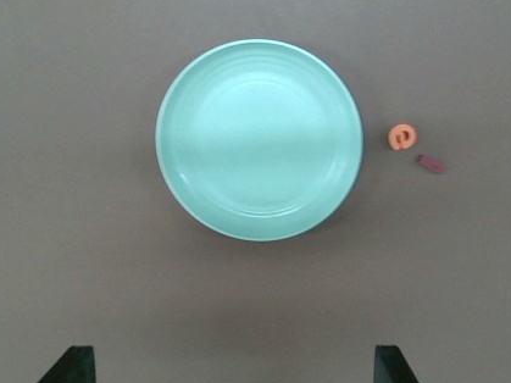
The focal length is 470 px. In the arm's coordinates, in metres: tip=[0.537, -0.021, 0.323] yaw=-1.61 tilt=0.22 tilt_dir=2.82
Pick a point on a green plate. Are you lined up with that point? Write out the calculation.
Green plate: at (260, 140)
Going straight down, the gripper lands at: (274, 144)
Error right in the image ≈ -0.014 m
Error up in the image ≈ 0.003 m
Image right, in the arm's axes = (cos(yaw), sin(yaw)) = (cos(-1.61), sin(-1.61)) = (-0.039, -0.999)
Image up, in the arm's axes = (-sin(yaw), cos(yaw)) = (0.999, -0.039)
Move = error right × image right + error up × image up = -0.014 × (-0.039, -0.999) + 0.003 × (0.999, -0.039) = (0.004, 0.014) m
Target = tip + move = (0.537, -0.021) + (0.004, 0.014) = (0.541, -0.007) m
Length of the move = √(0.004² + 0.014²) = 0.015 m
Lined up (within 0.02 m)? 0.015 < 0.02, so yes
